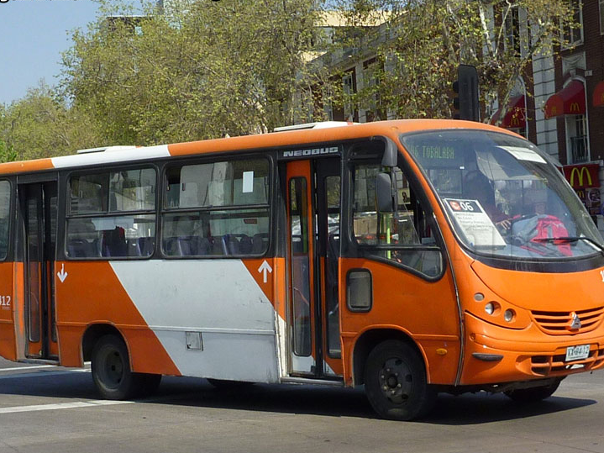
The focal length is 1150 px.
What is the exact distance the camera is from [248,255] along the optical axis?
11.5 m

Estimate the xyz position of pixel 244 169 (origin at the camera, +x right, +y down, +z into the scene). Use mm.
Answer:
(-592, -583, 11691)

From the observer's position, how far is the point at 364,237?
10.5 metres

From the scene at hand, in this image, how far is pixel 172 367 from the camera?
40.5 feet

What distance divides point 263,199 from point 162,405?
276 centimetres

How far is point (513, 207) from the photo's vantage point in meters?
10.2

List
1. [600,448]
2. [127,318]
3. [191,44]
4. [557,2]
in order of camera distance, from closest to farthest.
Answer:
[600,448] → [127,318] → [557,2] → [191,44]

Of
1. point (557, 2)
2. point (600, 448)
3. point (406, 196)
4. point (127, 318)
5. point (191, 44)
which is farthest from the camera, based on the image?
point (191, 44)

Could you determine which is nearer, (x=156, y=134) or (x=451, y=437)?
(x=451, y=437)

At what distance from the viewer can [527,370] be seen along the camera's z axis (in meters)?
9.68

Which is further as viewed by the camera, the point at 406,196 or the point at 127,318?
the point at 127,318

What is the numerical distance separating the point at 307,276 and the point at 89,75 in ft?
109

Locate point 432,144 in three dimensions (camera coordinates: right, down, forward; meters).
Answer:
(1.18, -0.74, 10.38)

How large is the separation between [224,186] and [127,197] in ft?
5.17

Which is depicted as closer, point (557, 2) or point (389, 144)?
point (389, 144)

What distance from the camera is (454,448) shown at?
28.5 ft

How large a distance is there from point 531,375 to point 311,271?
96.2 inches

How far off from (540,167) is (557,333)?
1.73 meters

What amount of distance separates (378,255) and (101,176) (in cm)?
423

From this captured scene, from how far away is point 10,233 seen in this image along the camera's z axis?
47.0 feet

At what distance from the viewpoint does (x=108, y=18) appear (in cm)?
4370

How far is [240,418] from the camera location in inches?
442

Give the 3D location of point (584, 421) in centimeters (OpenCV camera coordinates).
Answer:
(244, 169, 991)
